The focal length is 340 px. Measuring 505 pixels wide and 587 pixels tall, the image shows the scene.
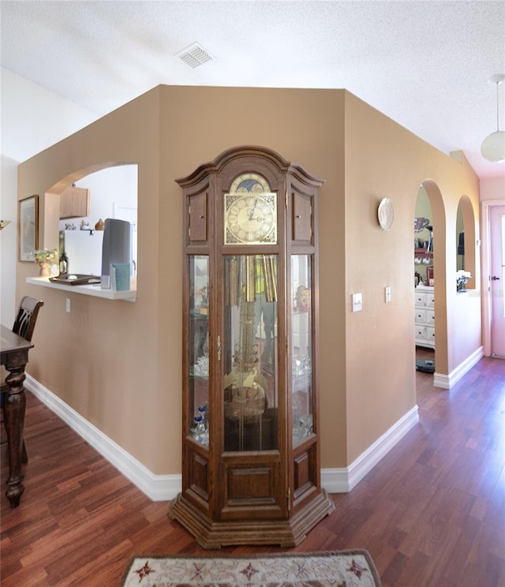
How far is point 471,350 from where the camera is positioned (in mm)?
4656

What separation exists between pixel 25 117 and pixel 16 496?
3.76 metres

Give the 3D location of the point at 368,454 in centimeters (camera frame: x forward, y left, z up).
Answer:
(235, -79, -110)

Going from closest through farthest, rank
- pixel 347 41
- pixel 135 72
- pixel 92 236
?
pixel 347 41 → pixel 135 72 → pixel 92 236

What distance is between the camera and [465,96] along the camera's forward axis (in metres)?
3.04

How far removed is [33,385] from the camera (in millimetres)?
3668

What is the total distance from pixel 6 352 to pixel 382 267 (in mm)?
2463

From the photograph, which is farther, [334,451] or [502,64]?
[502,64]

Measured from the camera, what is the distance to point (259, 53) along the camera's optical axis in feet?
8.87

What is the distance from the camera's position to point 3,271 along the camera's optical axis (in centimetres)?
388

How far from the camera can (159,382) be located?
6.75 ft

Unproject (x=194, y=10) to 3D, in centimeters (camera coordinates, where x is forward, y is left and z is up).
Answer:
(233, 39, 191)

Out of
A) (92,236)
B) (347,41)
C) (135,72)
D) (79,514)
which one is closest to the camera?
(79,514)

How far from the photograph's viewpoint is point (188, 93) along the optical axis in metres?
2.00

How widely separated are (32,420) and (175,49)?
11.1 feet

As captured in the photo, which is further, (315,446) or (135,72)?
(135,72)

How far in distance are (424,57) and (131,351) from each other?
3.01 m

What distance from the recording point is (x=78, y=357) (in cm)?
286

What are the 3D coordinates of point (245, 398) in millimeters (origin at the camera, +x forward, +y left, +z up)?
(1841, 36, -563)

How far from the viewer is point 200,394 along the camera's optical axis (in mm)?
1864

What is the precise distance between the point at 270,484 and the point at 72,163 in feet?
9.28

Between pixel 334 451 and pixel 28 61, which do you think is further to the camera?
pixel 28 61

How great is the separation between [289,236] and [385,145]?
135 centimetres
